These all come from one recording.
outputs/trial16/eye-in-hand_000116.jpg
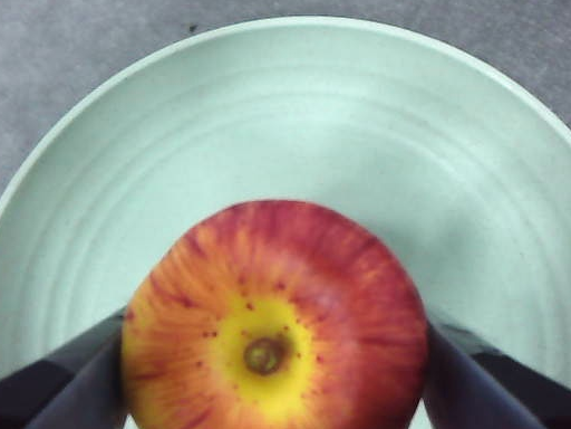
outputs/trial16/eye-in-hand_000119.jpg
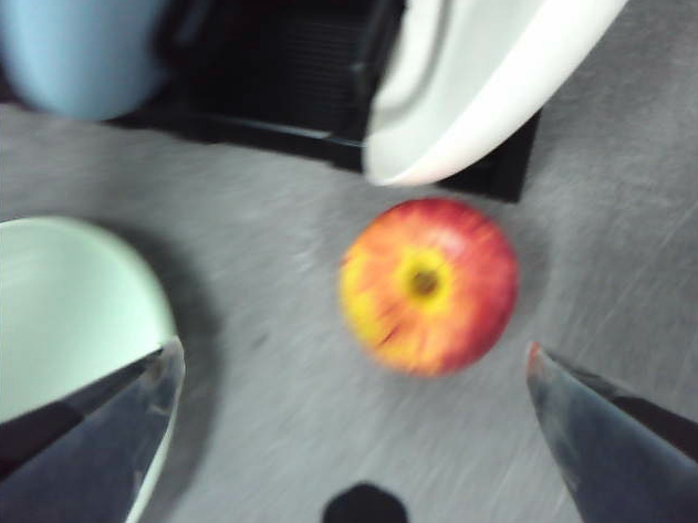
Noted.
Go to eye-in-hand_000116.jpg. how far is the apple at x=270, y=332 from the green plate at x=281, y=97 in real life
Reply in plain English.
Straight-line distance, the green plate at x=281, y=97 to the apple at x=270, y=332: 11.5 cm.

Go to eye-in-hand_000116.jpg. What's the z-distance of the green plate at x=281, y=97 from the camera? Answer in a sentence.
The camera is separated from the green plate at x=281, y=97 by 18.8 cm.

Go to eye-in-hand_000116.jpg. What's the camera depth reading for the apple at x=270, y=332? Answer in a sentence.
Measured from the camera, the apple at x=270, y=332 is 9.4 cm away.

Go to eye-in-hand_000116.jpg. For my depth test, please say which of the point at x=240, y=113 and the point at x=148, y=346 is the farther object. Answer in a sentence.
Between the point at x=148, y=346 and the point at x=240, y=113, the one that lies farther from the camera is the point at x=240, y=113.

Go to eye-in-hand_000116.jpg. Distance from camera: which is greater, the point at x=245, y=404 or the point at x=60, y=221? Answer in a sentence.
Checking the point at x=245, y=404 against the point at x=60, y=221, the farther from the camera turns out to be the point at x=60, y=221.

